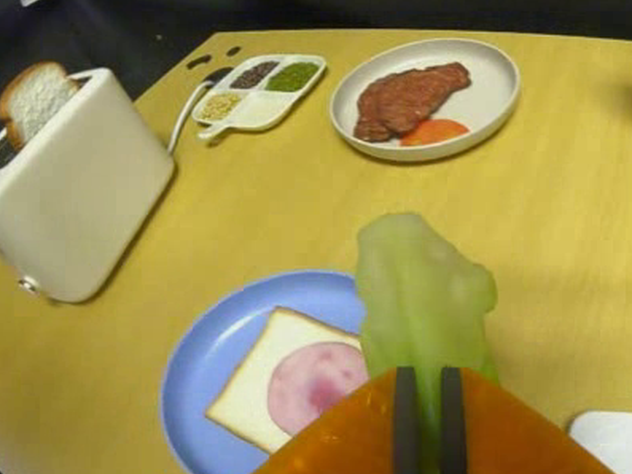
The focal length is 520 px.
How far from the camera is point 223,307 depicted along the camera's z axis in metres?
0.399

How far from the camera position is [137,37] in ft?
3.297

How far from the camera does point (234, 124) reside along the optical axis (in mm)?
599

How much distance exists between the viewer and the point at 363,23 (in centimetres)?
73.1

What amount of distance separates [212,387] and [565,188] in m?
0.336

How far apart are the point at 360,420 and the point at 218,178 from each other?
0.473m

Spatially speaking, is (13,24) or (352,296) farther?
(13,24)

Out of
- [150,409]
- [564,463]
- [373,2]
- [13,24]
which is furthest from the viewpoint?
[13,24]

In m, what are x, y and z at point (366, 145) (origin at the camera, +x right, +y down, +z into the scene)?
(0.046, -0.098, 0.479)

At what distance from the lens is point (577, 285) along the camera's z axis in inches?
13.32

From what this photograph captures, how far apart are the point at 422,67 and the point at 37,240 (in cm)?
46.2

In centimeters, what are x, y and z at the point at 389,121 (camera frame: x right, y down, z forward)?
(6.9, -12.8, 49.1)

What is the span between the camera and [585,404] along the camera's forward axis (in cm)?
28.2

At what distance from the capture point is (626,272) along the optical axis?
327 millimetres

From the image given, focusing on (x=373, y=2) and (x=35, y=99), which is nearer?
(x=35, y=99)

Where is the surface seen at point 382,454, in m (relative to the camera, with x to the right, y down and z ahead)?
(0.012, 0.055, 0.104)

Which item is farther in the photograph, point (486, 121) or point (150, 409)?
point (486, 121)

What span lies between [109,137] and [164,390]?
0.281 metres

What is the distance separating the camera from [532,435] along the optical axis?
10.4 cm

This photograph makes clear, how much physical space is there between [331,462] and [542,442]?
45 mm

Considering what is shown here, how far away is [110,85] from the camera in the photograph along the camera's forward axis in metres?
0.480

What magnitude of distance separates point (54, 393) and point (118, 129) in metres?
0.302

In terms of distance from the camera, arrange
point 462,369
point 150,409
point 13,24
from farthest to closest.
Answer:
1. point 13,24
2. point 150,409
3. point 462,369
